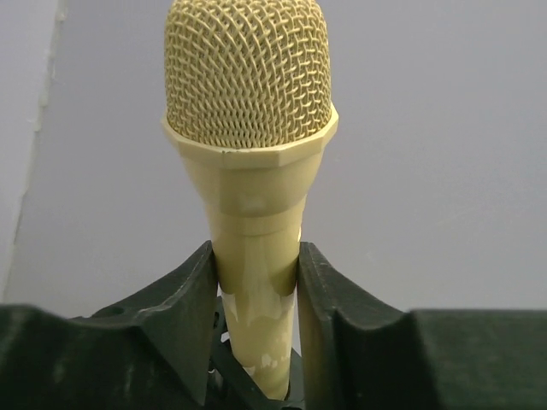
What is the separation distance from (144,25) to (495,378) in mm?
248

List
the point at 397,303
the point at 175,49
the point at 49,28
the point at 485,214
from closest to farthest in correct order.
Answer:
the point at 175,49 → the point at 49,28 → the point at 485,214 → the point at 397,303

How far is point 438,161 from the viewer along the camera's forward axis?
25.0 centimetres

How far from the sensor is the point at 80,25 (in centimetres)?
21.0

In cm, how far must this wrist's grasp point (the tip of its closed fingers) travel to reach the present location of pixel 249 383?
6.4

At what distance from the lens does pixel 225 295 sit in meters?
0.136

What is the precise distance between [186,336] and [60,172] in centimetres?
21.5

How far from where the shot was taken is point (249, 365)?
15.6cm

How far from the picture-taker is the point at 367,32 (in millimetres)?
219

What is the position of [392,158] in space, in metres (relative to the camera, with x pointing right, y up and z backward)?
(0.087, 0.038, -0.248)

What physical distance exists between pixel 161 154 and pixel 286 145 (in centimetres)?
18.0

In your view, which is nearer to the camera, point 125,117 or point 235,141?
point 235,141

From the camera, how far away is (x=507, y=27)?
220mm

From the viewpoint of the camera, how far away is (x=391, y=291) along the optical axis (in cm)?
28.7

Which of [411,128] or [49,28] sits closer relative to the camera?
[49,28]

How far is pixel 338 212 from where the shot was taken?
0.855ft

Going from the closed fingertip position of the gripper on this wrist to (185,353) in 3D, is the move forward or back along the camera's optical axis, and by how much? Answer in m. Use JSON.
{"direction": "back", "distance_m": 0.062}

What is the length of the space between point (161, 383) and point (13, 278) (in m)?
0.284

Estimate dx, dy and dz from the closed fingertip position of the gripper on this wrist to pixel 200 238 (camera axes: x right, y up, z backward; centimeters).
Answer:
(-5.4, -0.5, -11.8)

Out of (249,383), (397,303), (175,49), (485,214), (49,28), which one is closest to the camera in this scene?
(175,49)

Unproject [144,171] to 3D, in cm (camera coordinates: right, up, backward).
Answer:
(-9.7, 2.8, -24.6)

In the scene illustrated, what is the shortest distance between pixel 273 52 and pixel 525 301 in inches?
12.98

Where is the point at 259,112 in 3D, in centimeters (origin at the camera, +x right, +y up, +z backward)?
(-0.4, 2.3, -8.1)

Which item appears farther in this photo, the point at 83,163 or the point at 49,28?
the point at 83,163

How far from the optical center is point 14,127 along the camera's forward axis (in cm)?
21.0

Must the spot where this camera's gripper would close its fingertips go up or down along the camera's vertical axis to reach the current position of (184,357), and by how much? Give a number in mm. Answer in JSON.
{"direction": "down", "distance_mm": 20}

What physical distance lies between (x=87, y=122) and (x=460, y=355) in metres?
0.262
